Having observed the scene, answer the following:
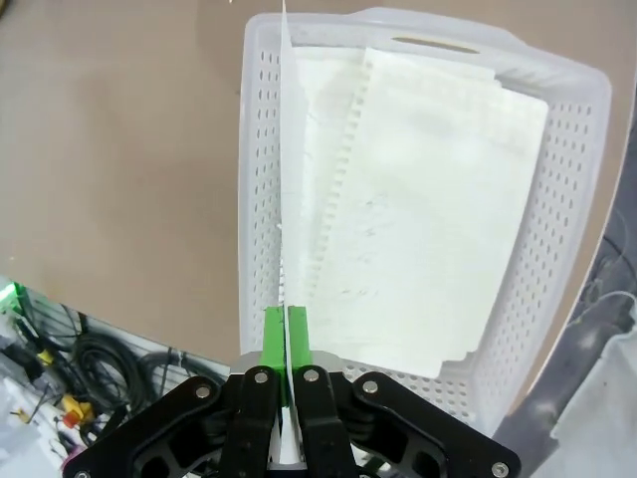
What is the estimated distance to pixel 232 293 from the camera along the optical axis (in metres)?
0.333

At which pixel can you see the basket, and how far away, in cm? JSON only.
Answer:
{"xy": [257, 150], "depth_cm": 21.3}

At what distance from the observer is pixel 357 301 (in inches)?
11.75

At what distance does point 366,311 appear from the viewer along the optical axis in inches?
11.88

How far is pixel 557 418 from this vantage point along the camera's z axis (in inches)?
52.22

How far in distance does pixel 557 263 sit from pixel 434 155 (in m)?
0.115

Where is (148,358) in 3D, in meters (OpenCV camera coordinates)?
(-0.320, 0.209, 0.606)

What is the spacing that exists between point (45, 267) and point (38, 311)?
15.99 inches

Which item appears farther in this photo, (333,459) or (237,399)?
(237,399)

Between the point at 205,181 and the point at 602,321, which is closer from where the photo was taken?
the point at 205,181

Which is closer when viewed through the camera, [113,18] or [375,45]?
[375,45]

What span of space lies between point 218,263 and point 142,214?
0.299 feet

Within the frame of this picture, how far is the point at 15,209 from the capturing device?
0.366m

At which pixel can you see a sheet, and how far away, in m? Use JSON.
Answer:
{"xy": [283, 169], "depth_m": 0.241}

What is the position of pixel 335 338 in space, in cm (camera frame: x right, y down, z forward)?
(1.5, 8.0, 31.5)

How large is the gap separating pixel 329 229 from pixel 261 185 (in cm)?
6.8

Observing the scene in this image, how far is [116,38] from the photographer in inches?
10.16

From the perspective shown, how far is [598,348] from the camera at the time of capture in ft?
3.814

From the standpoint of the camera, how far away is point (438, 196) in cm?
25.9
